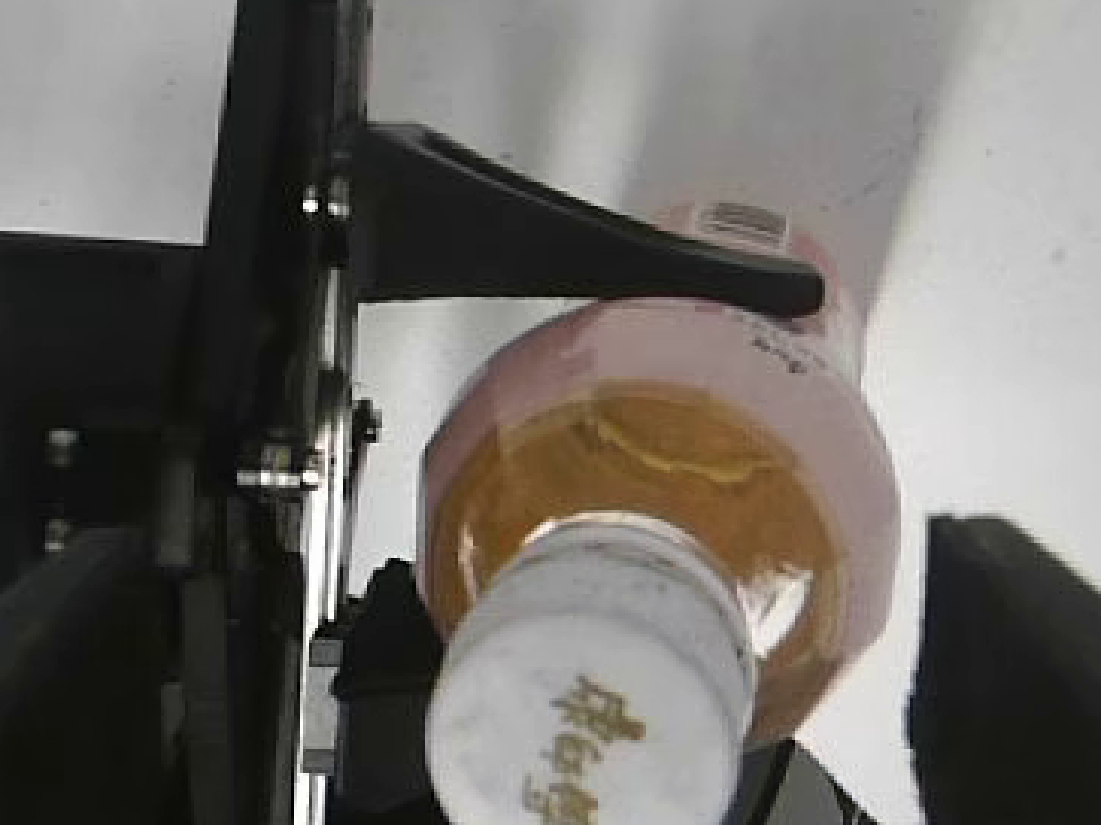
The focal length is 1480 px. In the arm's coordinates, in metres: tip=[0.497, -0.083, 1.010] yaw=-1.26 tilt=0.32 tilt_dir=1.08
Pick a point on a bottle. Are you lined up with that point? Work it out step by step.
Bottle: pixel (659, 498)
Spot straight below the gripper: (576, 568)
Gap right in the image ~ 0.004 m
Gap up in the image ~ -0.005 m, after correcting for the viewing angle (in raw pixels, the point is above the landing spot)
Image right, in the arm's axes = (cos(yaw), sin(yaw)) = (cos(-1.26), sin(-1.26)) = (0.306, -0.952)
Image up, in the arm's axes = (-sin(yaw), cos(yaw)) = (0.952, 0.306)
Move = gap right * image right + gap up * image up = 0.004 * (0.306, -0.952) + (-0.005) * (0.952, 0.306) = (-0.004, -0.005) m
Target = tip + move = (0.497, -0.083) + (-0.004, -0.005) = (0.493, -0.088) m
Length of the move = sqrt((-0.004)**2 + (-0.005)**2) = 0.006 m
Lined up (within 0.02 m)? 0.006 < 0.02, so yes
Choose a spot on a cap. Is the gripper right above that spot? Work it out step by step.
Cap: pixel (599, 677)
Spot straight below the gripper: (576, 568)
Gap right in the image ~ 0.004 m
Gap up in the image ~ -0.008 m
Image right, in the arm's axes = (cos(yaw), sin(yaw)) = (cos(-1.26), sin(-1.26)) = (0.306, -0.952)
Image up, in the arm's axes = (-sin(yaw), cos(yaw)) = (0.952, 0.306)
Move = gap right * image right + gap up * image up = 0.004 * (0.306, -0.952) + (-0.008) * (0.952, 0.306) = (-0.006, -0.006) m
Target = tip + move = (0.497, -0.083) + (-0.006, -0.006) = (0.491, -0.089) m
Length of the move = sqrt((-0.006)**2 + (-0.006)**2) = 0.008 m
Lined up (within 0.02 m)? 0.008 < 0.02, so yes
